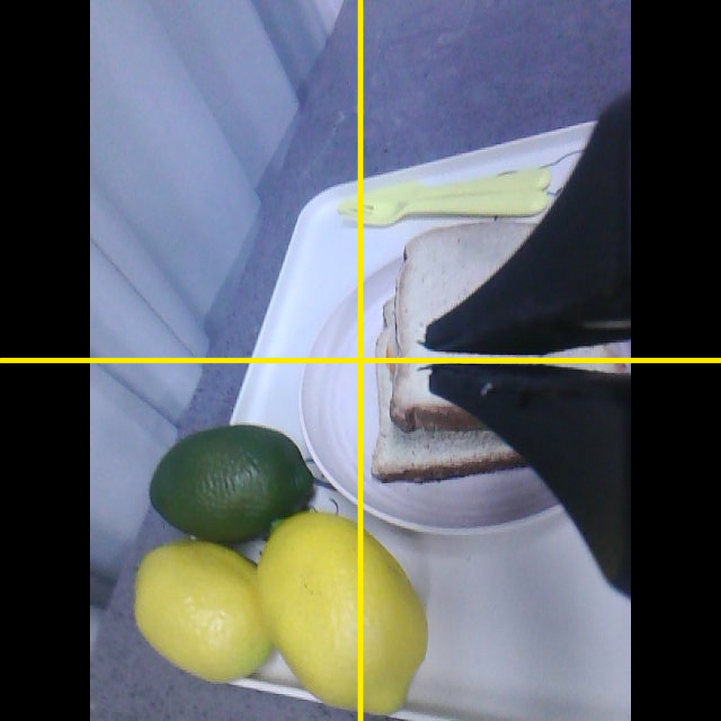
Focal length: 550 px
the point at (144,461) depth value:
37 centimetres
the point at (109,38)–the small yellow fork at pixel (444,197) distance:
28 centimetres
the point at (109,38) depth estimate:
41 centimetres
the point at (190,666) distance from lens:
25 centimetres
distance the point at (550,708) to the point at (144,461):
27 centimetres
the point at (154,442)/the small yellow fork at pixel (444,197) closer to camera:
the point at (154,442)
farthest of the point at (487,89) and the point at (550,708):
the point at (487,89)
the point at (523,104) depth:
47 centimetres
